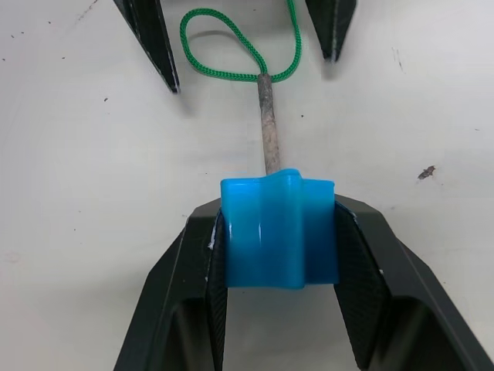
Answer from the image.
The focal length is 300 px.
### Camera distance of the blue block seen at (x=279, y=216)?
Its depth is about 76 millimeters.

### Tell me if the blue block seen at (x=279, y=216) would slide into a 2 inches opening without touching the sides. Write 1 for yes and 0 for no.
1

